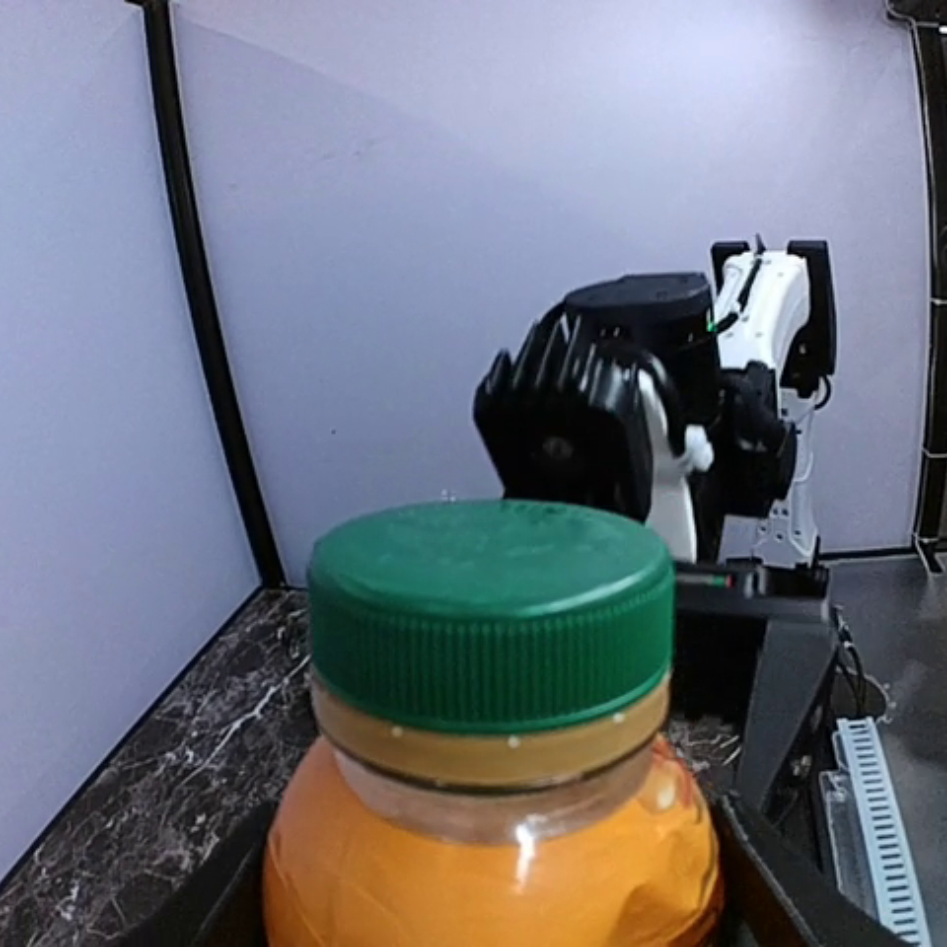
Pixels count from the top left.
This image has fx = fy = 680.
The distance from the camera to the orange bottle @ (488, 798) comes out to 2.4 inches.
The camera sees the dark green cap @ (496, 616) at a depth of 2.2 inches.
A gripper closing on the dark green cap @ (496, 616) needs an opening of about 1.4 inches.
